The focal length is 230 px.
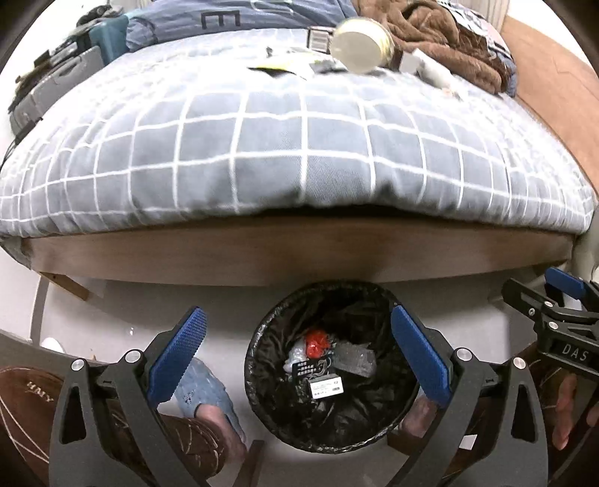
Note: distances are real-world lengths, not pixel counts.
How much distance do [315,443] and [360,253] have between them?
0.286 metres

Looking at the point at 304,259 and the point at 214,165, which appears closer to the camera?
the point at 214,165

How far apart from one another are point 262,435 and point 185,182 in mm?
587

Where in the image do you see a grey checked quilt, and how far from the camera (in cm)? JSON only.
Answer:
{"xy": [300, 142], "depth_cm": 14.6}

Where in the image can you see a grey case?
(56,86)

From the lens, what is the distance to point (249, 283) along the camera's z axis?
35.0cm

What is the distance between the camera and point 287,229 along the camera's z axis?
0.748ft

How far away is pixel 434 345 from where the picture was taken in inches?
2.84

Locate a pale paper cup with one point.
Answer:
(361, 45)

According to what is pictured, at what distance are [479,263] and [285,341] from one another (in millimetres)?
411

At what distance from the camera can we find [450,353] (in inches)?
2.59

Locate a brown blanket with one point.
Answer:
(449, 41)

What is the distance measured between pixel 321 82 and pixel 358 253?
0.200 metres

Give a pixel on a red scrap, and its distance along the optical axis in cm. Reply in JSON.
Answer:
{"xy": [316, 344], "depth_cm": 49.1}

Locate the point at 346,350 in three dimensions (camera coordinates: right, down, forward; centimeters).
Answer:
(11.0, 23.3, 47.0)

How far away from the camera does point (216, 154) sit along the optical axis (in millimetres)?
148

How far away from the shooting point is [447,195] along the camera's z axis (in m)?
0.164

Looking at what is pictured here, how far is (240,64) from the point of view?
0.708ft

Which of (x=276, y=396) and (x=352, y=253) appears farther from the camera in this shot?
(x=276, y=396)

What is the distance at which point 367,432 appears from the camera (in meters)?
0.263

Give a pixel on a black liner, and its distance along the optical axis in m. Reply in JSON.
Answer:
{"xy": [262, 337], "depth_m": 0.317}

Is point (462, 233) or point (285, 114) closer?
point (285, 114)

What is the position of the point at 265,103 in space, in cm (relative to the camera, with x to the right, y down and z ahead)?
(-2.5, -11.3, 15.6)
